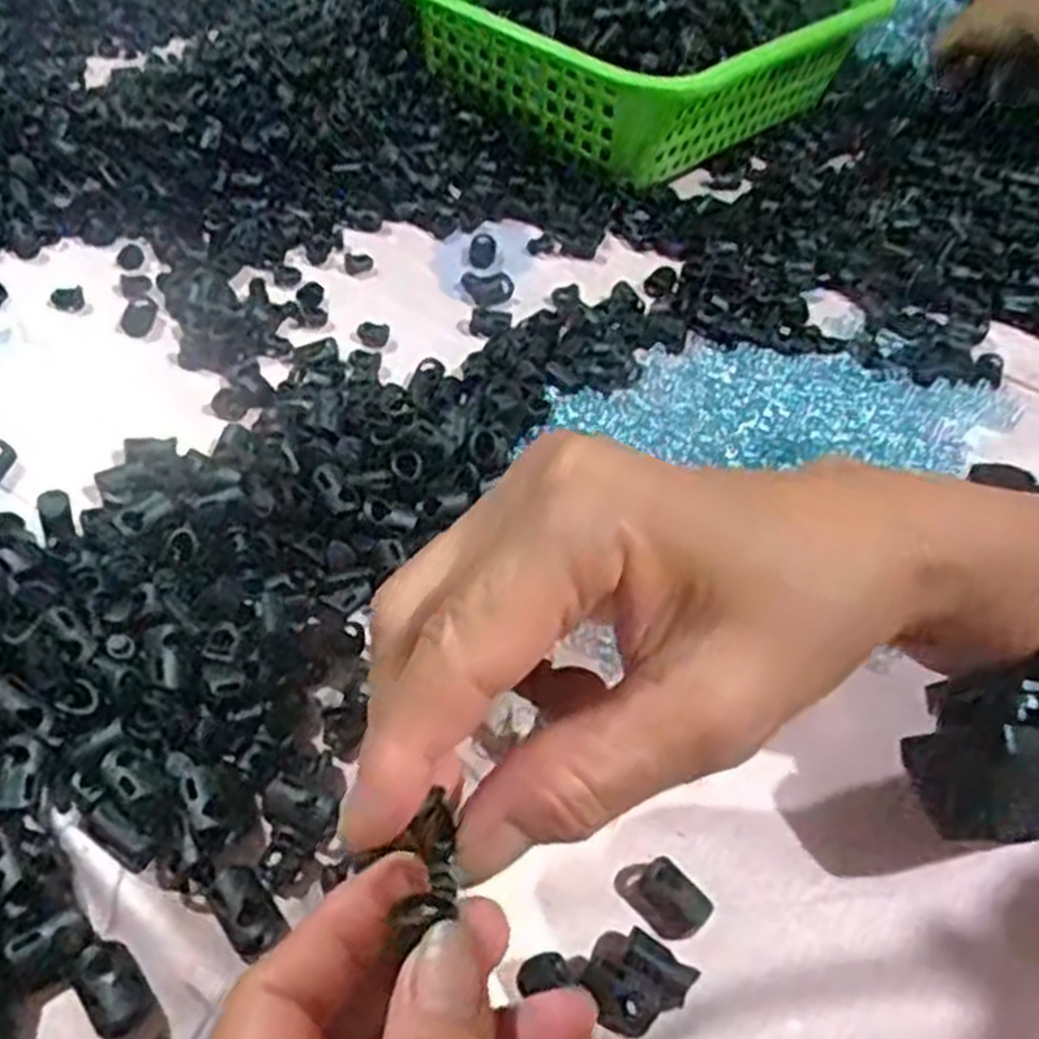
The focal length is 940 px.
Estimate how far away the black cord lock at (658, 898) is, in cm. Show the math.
Endpoints: (627, 866), (695, 934)
Physical size ≈ 2.7 cm
Apparent size = √((695 - 627)² + (934 - 866)²) = 96 px
Distance = focal length × physical size / apparent size = 940 × 2.7 / 96 = 26.4 cm
